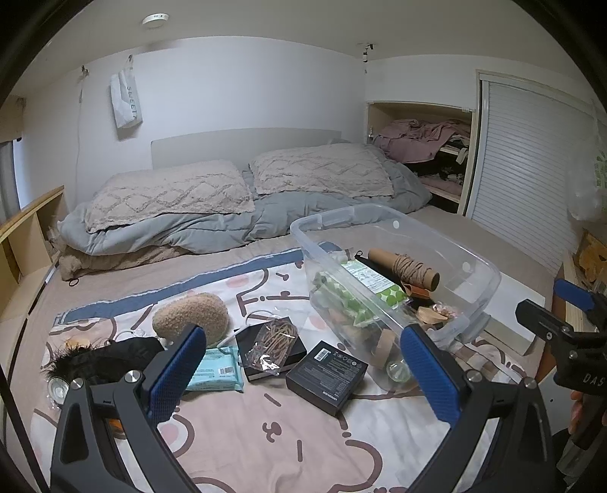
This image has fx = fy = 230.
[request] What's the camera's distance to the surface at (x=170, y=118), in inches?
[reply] 34.0 in
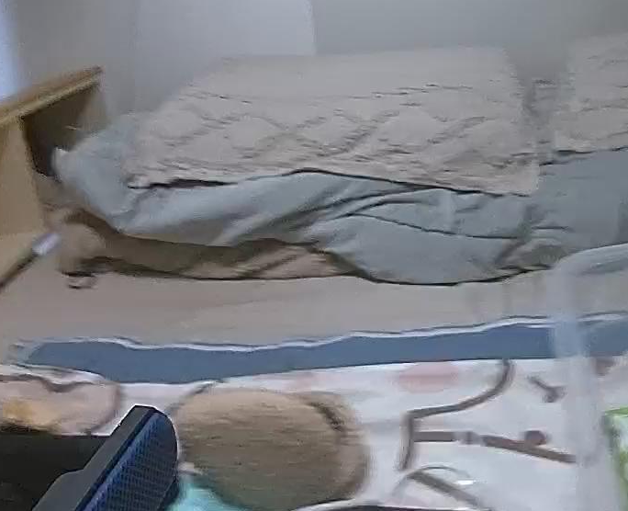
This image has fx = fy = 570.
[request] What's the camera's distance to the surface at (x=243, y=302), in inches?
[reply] 32.7 in
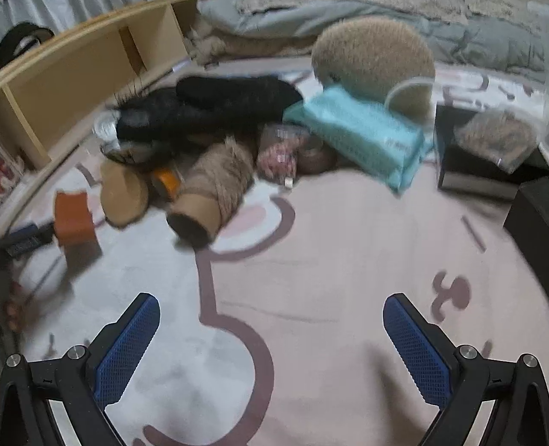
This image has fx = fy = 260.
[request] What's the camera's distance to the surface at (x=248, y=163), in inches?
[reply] 10.1 in
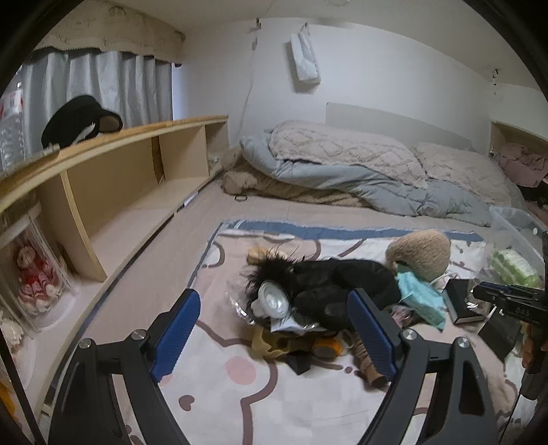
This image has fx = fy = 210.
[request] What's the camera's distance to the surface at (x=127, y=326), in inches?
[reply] 11.1 in
